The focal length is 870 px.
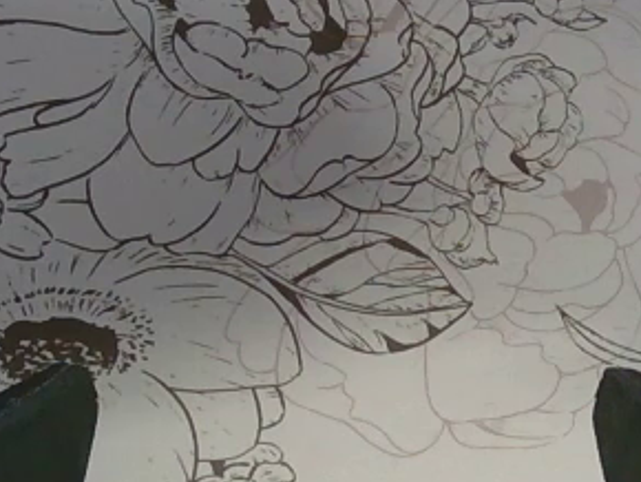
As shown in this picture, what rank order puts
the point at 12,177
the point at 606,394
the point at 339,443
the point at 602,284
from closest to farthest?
the point at 606,394 → the point at 12,177 → the point at 339,443 → the point at 602,284

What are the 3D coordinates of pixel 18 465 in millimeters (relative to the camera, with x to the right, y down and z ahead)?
(-41, 31, 118)

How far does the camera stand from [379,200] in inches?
7.70

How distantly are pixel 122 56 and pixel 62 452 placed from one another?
0.263 feet

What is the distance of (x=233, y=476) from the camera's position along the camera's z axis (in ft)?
0.619

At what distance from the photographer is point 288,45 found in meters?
0.186

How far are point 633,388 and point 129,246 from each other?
0.102 metres

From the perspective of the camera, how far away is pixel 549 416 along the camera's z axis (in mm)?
215

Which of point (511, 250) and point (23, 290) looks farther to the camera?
point (511, 250)

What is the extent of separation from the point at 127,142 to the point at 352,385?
2.87 inches

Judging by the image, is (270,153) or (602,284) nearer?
(270,153)

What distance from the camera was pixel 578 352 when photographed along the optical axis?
216 mm

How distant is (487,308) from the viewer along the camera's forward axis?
0.678 ft

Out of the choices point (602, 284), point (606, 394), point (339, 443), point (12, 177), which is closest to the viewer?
point (606, 394)

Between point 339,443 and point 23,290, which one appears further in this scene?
point 339,443

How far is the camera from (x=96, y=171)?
6.90 inches

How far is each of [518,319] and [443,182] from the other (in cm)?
3.9

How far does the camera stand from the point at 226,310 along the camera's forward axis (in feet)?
0.610

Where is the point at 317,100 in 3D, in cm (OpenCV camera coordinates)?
(-0.1, -3.0, 18.9)

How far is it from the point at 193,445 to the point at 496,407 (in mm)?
75

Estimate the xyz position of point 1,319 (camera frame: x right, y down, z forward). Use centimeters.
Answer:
(-6.2, 1.6, 17.1)

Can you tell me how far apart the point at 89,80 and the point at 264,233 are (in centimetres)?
4.7

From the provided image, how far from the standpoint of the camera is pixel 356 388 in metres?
0.197
